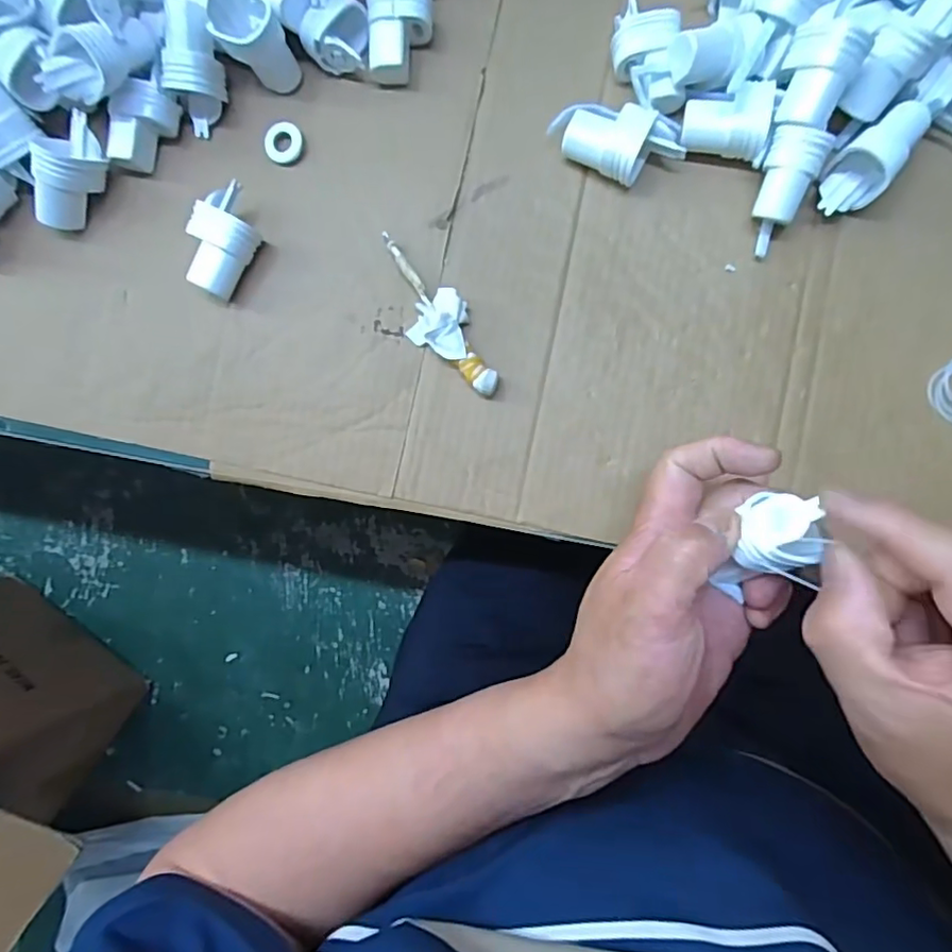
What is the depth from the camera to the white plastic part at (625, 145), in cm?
33.4
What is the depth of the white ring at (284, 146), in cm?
35.7
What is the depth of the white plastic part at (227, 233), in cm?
34.7
